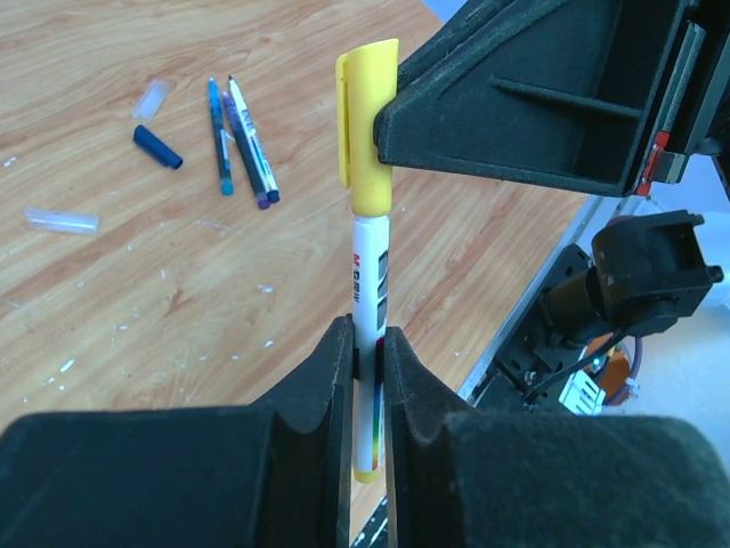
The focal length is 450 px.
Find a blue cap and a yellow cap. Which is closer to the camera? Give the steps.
Blue cap: pixel (148, 142), depth ≈ 34.2 cm
Yellow cap: pixel (366, 69), depth ≈ 10.1 cm
Depths: 10.1 < 34.2
Closer to the camera: yellow cap
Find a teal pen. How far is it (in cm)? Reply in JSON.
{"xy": [217, 109], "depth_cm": 38.4}
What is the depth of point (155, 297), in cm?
30.8
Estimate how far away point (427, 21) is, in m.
0.58
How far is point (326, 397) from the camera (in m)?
0.09
